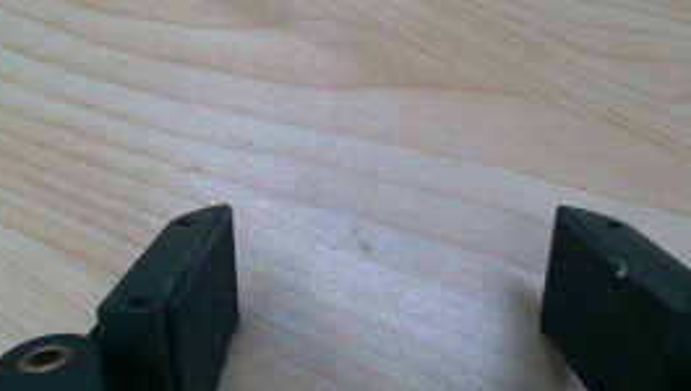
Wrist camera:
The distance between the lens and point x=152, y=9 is 0.154 metres.
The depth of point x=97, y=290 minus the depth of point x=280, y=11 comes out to -0.043 metres.
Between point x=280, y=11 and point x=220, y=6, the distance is 0.016 metres.
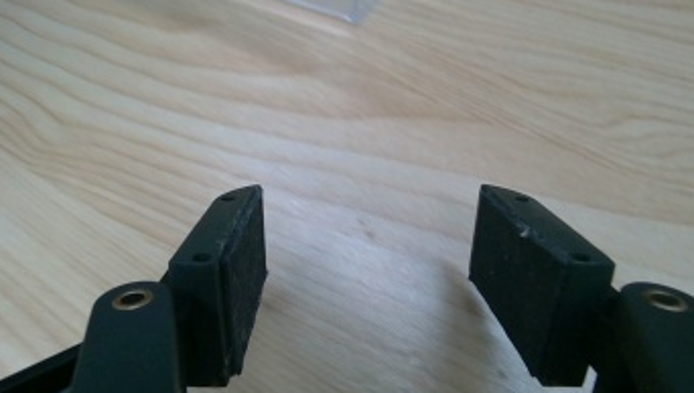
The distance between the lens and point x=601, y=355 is 0.070 metres.
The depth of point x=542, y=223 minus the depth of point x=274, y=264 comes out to -0.038 metres.
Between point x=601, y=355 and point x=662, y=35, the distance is 0.151 metres.
